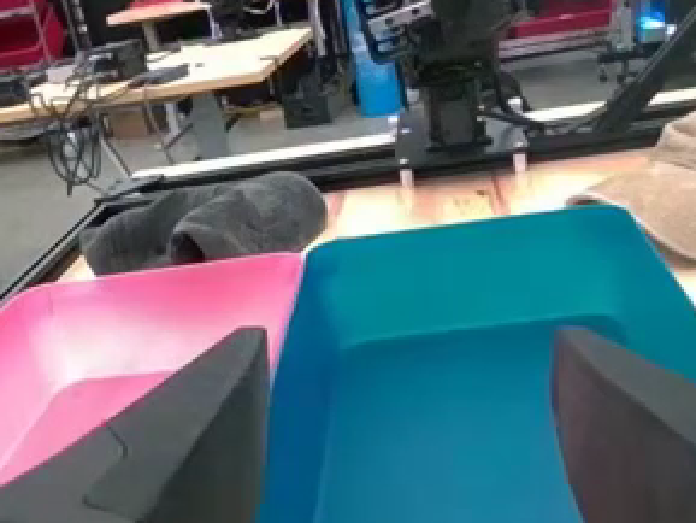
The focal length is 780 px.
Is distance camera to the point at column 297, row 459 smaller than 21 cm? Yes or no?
No
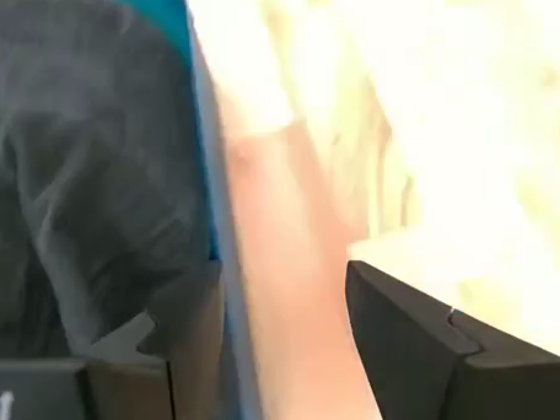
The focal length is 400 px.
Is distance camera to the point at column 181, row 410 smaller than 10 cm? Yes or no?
Yes
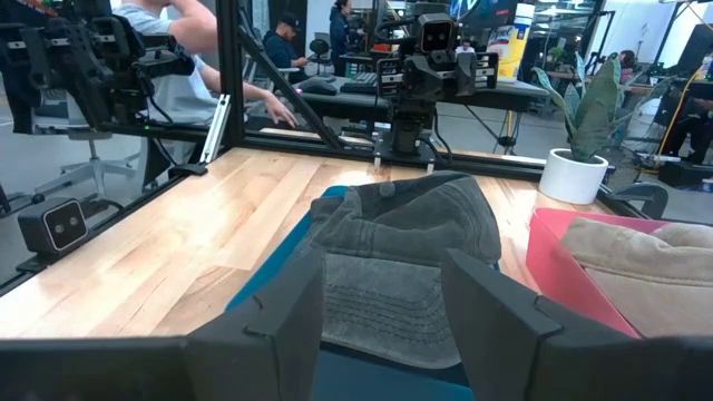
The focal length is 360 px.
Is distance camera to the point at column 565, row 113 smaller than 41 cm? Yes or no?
No
